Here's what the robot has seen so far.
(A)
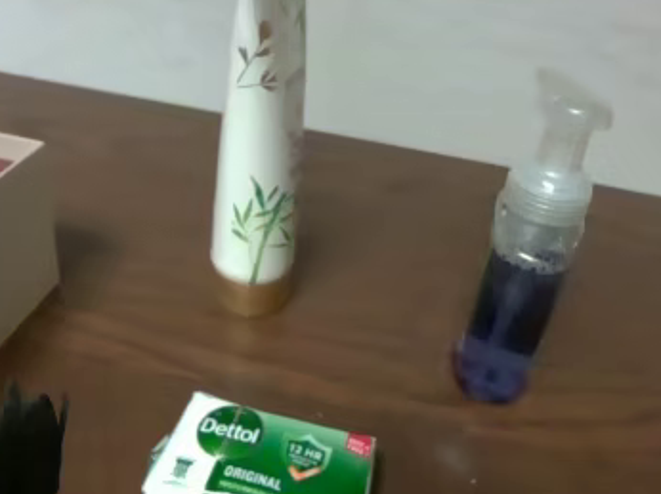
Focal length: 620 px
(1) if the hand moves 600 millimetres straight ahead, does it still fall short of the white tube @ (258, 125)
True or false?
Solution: False
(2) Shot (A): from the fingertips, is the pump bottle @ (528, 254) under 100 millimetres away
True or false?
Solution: False
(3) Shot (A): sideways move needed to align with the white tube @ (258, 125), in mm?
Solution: Left 55 millimetres
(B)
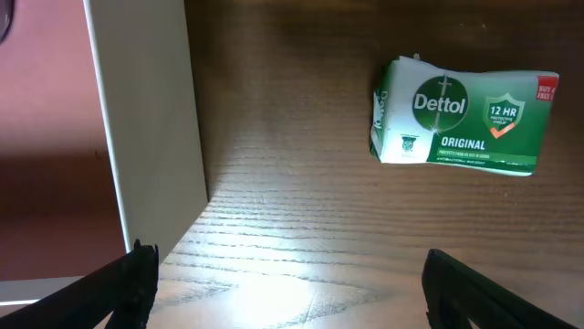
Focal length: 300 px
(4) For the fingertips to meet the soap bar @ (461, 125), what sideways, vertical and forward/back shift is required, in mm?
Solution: Right 88 millimetres, up 26 millimetres and forward 74 millimetres
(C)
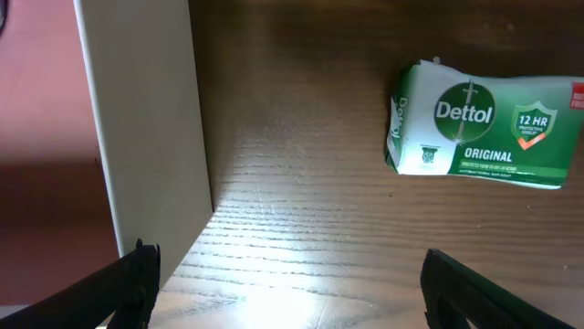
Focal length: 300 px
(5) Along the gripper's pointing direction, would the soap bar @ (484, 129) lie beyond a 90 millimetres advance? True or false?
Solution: False
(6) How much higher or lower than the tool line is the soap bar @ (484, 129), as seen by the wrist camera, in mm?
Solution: Up 28 millimetres
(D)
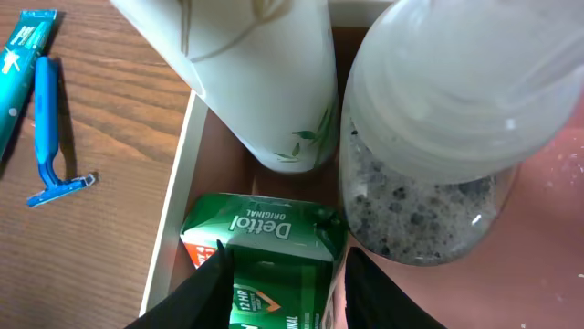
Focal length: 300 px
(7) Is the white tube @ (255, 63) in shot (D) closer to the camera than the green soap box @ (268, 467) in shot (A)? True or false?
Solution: True
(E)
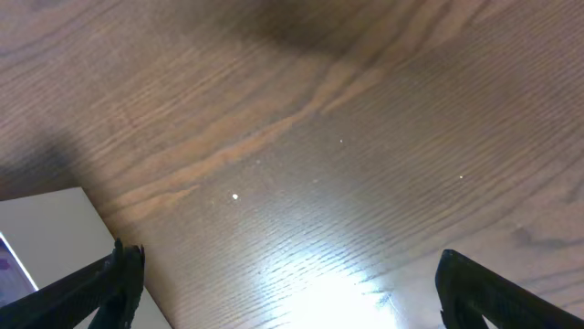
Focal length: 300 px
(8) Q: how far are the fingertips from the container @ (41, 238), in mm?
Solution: Around 243 millimetres
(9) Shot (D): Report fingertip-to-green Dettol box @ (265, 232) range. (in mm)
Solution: Around 16 millimetres
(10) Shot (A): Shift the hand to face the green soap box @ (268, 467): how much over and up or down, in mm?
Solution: Left 39 millimetres and down 122 millimetres
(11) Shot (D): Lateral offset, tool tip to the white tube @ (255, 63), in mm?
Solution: Left 6 millimetres
